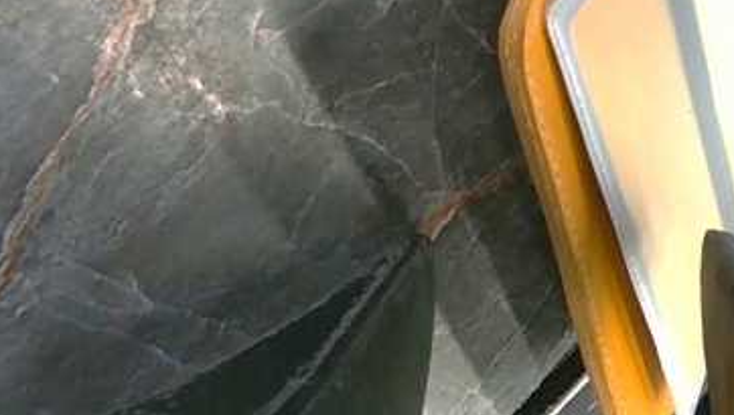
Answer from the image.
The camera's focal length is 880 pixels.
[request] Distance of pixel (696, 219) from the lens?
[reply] 6.6 in
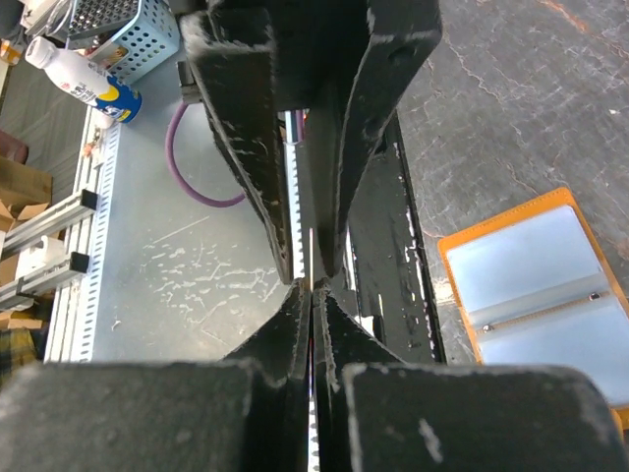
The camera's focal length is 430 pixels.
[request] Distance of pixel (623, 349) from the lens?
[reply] 10.0 in
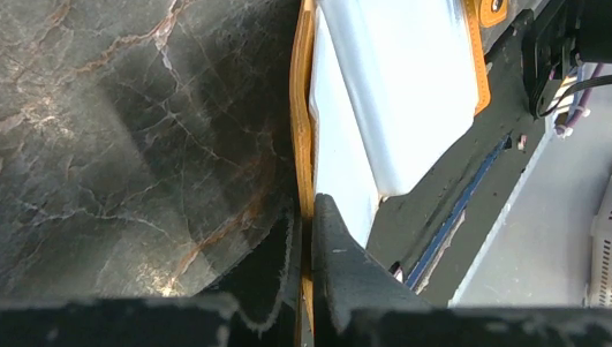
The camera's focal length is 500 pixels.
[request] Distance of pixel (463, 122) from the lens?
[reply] 9.0 in
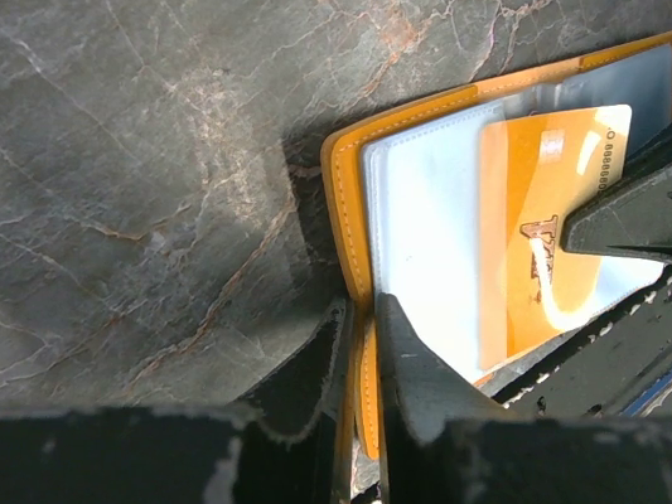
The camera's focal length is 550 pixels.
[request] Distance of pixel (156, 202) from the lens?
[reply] 4.7 in
